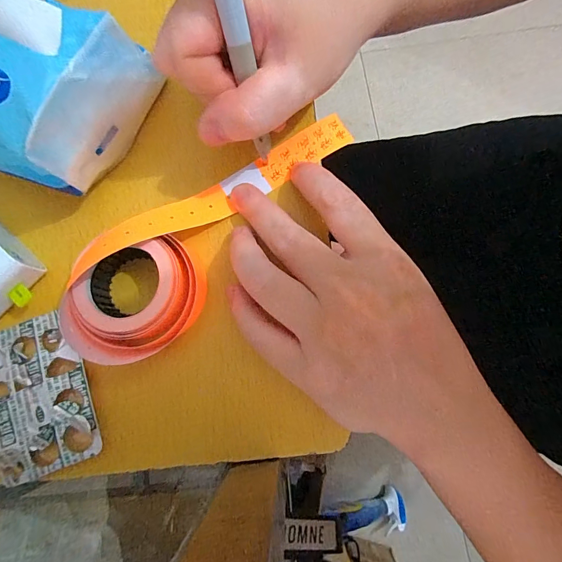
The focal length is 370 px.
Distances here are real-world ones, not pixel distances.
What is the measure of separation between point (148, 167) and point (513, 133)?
0.426 metres

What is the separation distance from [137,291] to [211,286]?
0.132 feet

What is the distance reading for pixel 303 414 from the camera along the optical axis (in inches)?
7.72

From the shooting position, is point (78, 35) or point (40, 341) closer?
point (78, 35)

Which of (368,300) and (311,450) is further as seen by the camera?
(311,450)

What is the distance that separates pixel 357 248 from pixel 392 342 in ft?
0.152

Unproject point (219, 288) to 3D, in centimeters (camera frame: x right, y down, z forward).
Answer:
(-3.3, 0.4, 20.5)

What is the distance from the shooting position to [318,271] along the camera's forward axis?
0.172 metres

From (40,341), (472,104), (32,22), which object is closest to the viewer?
(32,22)

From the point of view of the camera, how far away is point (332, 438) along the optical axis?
19.3cm

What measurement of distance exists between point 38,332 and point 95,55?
0.142 meters

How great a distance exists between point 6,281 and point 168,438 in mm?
114

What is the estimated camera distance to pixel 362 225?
175mm

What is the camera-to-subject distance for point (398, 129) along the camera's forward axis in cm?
106.5

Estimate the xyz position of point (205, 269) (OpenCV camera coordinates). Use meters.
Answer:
(-0.042, -0.007, 0.206)

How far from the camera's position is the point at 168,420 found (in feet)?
0.644

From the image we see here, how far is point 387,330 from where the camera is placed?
0.169m

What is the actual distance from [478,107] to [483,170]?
2.476 ft

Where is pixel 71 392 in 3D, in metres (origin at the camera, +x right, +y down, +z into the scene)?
(-0.107, 0.057, 0.193)

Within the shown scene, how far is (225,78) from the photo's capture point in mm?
166

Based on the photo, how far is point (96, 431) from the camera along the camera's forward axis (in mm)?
189

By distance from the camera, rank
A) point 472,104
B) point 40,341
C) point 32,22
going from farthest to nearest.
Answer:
point 472,104 → point 40,341 → point 32,22

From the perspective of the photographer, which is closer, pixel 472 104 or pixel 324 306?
pixel 324 306
